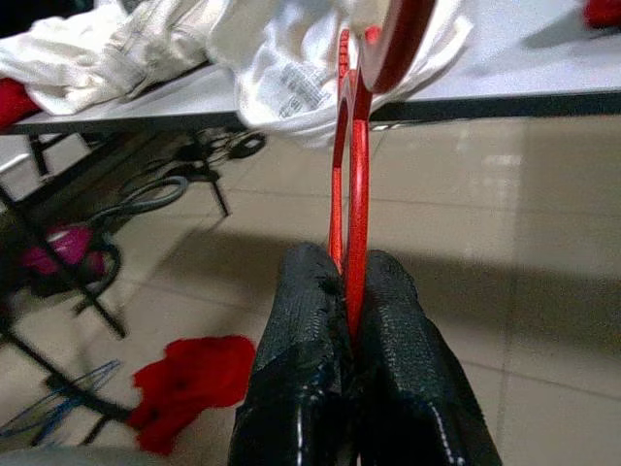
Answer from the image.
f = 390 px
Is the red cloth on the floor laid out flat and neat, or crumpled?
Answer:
The red cloth on the floor is crumpled.
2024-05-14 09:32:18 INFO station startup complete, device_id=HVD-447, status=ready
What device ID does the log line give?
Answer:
The log line gives the device ID as HVD-447.
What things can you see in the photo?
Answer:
Red hanger-like object, black gripper fingers, white clothes, table, red cloth, hose, pink machine, cables, tiled floor
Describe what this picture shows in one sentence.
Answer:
A gripper with black fingers holds a red plastic object that looks like a clothes hanger in front of a table with white clothing on it, with a tiled floor below.
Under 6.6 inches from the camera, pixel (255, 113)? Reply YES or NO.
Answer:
NO
